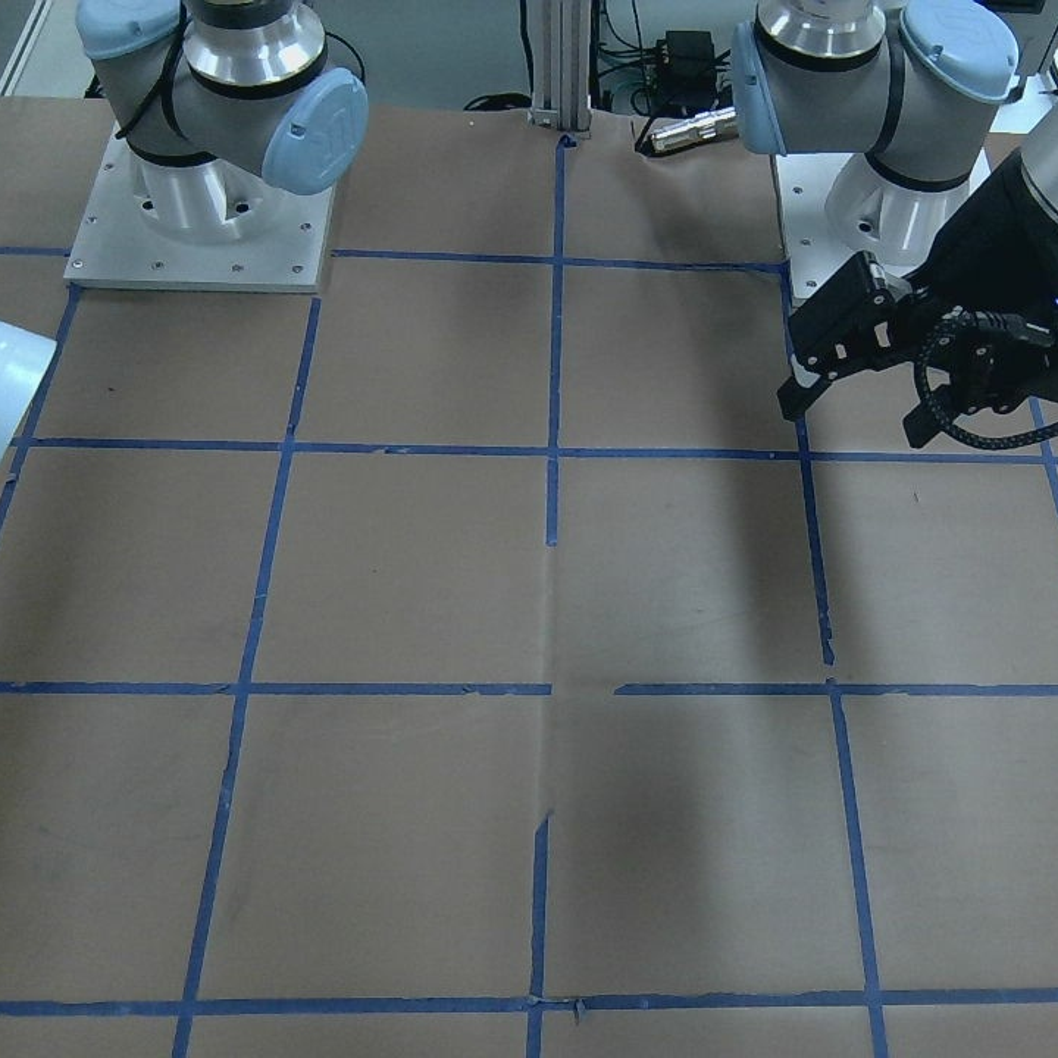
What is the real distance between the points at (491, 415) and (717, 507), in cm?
23.7
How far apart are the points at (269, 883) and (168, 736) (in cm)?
15.0
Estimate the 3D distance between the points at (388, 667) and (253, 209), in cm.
53.2
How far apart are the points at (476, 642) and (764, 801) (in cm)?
27.1
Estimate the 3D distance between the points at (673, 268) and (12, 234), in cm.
70.1
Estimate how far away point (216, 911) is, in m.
0.752
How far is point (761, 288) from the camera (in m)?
1.087
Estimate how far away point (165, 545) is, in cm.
90.3
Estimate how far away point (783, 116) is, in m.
0.938
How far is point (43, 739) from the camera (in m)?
0.811
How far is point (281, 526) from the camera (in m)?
0.916
